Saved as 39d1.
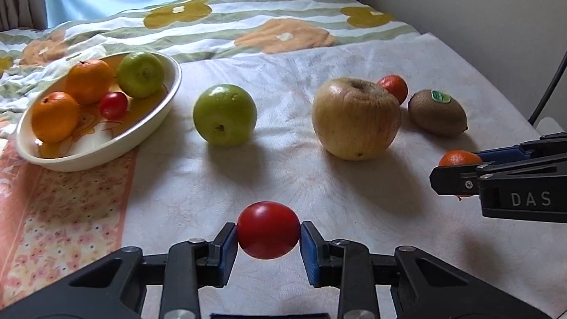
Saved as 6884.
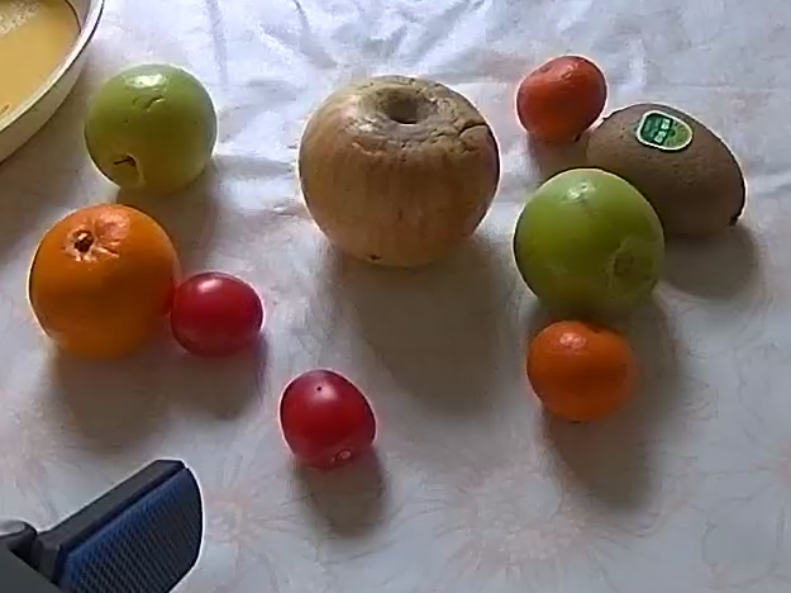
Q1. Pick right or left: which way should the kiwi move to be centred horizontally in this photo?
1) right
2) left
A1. 2

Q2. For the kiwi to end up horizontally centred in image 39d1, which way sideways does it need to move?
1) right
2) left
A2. 2

